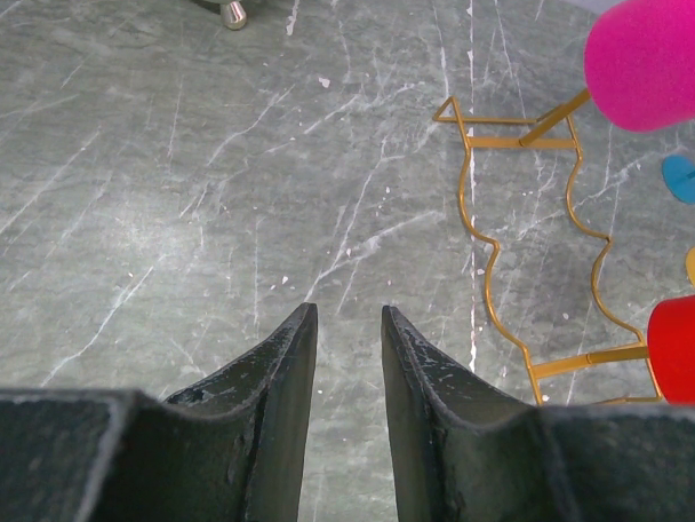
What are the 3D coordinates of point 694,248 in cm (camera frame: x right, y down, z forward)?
(45.8, -1.6, 57.7)

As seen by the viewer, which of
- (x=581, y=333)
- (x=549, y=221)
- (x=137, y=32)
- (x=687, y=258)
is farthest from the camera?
(x=687, y=258)

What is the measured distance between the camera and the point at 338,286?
0.412 metres

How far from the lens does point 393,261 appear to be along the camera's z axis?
0.436m

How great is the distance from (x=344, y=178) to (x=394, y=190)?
0.179 ft

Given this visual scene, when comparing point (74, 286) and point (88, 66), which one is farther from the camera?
point (88, 66)

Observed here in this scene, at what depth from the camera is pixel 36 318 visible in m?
0.332

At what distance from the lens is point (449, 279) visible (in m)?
0.449

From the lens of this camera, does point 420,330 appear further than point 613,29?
Yes

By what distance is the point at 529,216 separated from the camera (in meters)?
0.506

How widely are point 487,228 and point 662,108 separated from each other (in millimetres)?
230

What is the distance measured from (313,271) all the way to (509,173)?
26.8cm

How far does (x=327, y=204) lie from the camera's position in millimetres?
432

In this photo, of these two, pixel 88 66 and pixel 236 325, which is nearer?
pixel 236 325

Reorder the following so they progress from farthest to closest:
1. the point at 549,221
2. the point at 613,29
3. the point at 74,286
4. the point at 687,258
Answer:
1. the point at 687,258
2. the point at 549,221
3. the point at 74,286
4. the point at 613,29

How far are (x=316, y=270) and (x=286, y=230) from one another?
4.6 centimetres

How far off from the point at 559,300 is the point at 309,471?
317 mm

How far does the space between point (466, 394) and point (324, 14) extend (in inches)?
20.44

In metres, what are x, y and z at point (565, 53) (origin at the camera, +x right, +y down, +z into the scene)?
(0.303, -0.289, 0.612)

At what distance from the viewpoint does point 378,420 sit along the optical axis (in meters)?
0.387

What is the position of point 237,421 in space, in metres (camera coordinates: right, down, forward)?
(-0.015, 0.022, 0.061)

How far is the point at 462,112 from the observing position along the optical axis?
1.708 ft

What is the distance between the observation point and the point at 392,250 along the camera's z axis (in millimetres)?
440
